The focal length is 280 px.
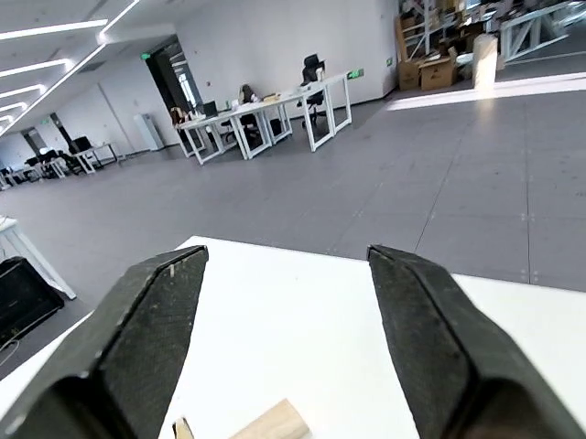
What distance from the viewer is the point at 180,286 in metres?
0.077

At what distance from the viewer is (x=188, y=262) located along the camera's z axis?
0.083 m

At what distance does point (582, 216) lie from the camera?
1.417 meters

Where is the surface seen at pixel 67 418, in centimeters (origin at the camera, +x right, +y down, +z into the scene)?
(-4.3, 3.5, 5.3)

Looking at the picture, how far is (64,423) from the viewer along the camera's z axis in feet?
0.174

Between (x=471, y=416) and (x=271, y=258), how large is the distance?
52.4 centimetres

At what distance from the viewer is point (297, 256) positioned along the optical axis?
55.8 cm

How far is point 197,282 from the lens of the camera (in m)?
0.092

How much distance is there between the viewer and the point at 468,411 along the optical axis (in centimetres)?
6.0

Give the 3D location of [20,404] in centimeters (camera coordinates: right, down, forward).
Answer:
(-4.7, 2.9, 4.7)

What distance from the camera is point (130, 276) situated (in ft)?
0.235

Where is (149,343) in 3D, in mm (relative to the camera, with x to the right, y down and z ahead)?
(-32, 25, 65)

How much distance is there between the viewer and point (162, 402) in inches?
2.81
